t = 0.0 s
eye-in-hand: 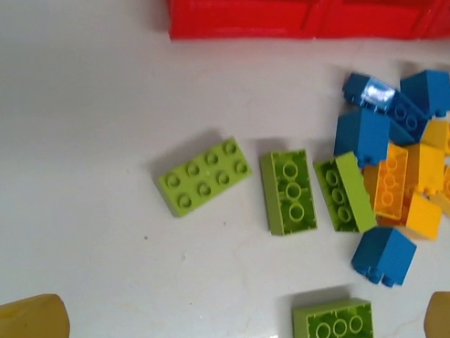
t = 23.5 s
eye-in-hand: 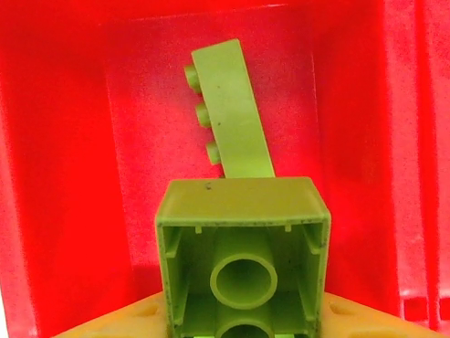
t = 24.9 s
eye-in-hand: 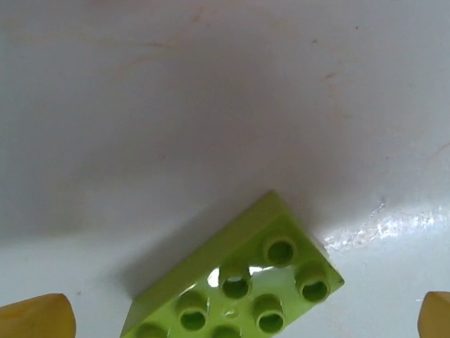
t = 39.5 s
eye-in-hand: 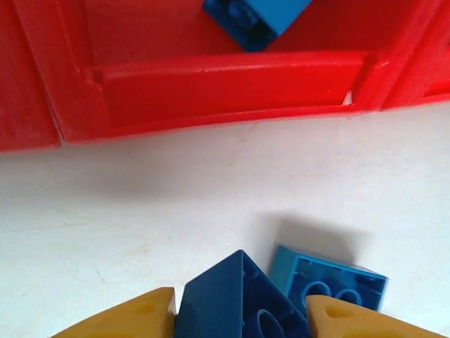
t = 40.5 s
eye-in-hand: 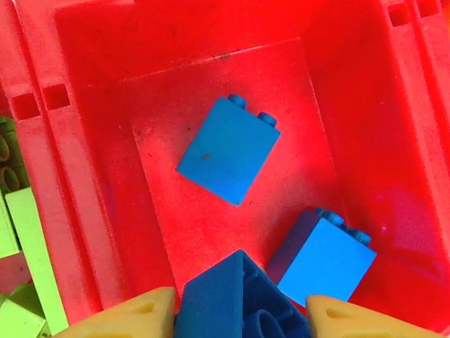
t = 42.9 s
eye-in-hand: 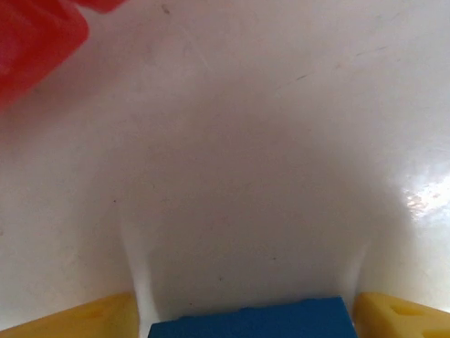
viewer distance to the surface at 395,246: 8.6 cm
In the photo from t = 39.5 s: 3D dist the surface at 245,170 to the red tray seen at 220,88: 5.4 cm
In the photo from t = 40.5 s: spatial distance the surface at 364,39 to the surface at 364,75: 1.3 cm
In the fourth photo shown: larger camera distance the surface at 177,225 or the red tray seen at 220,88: the surface at 177,225
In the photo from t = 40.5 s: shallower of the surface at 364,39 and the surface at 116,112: the surface at 364,39
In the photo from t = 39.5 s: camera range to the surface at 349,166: 17.7 cm
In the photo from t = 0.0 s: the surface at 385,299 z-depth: 31.7 cm
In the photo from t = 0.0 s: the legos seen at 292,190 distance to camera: 27.7 cm
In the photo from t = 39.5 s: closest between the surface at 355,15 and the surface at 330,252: the surface at 355,15
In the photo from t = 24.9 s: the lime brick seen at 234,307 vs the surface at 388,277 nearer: the lime brick seen at 234,307
